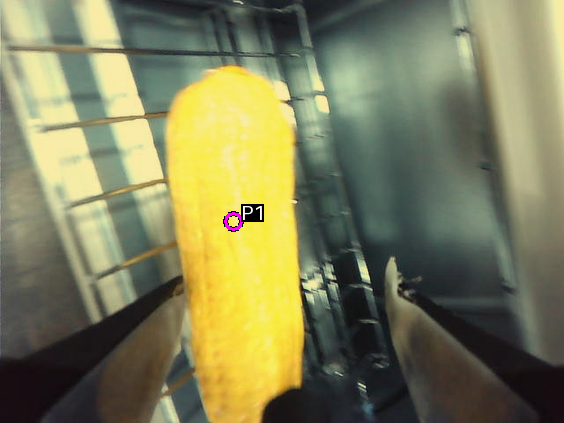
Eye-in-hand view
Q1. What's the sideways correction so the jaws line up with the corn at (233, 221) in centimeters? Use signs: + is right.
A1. -1.7

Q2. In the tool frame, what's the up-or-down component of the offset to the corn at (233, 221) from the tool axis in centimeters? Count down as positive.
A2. -2.4

